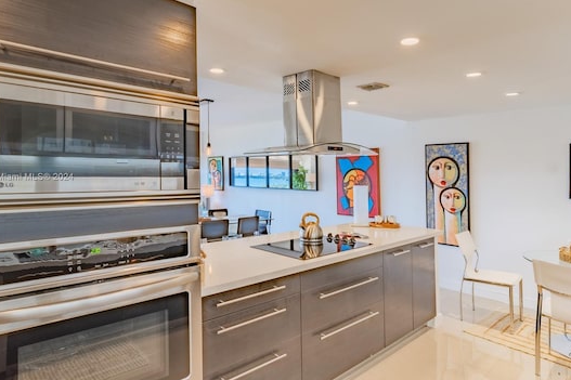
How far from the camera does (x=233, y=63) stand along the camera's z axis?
252cm

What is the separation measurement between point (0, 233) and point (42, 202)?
0.14 meters

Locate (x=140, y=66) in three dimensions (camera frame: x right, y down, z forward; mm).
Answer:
(-579, -493, 1459)

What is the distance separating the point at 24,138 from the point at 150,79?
51cm

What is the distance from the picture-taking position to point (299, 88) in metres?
2.83

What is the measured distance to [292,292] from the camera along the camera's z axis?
2242 mm

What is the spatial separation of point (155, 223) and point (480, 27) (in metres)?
1.88

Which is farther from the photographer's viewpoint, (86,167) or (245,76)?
(245,76)

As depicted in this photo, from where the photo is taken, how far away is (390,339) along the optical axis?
3.05 m

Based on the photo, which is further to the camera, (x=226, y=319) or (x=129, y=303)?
(x=226, y=319)

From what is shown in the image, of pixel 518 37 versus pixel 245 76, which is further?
pixel 245 76

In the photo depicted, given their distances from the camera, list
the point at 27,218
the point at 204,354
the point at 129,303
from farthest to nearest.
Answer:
the point at 204,354 → the point at 129,303 → the point at 27,218

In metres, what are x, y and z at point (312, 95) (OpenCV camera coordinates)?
(0.20, -0.71, 2.76)

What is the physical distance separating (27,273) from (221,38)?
1.50m

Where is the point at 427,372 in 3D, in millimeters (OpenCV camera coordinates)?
(1057, 1362, 2831)

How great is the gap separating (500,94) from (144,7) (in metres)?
3.30

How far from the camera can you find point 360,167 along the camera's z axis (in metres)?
5.56

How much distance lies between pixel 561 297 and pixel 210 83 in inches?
136

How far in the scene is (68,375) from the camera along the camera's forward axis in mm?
1356

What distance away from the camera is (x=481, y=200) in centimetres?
469

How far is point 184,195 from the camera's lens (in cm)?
159

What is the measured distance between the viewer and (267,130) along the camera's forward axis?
22.5 ft

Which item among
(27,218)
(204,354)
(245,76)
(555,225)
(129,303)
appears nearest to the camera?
(27,218)
